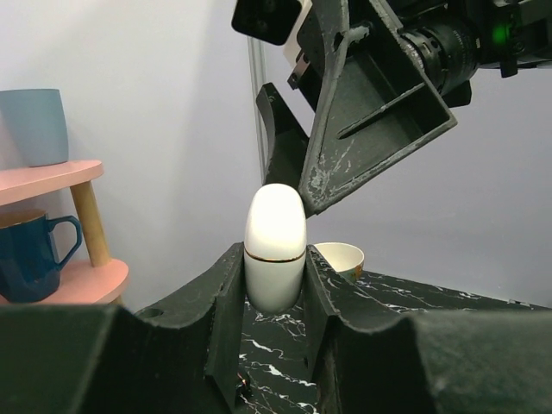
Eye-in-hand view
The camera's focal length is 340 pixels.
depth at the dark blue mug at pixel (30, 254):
42 cm.
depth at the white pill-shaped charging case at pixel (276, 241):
11 cm.
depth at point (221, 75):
83 cm.
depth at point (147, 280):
74 cm.
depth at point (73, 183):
40 cm.
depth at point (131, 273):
70 cm.
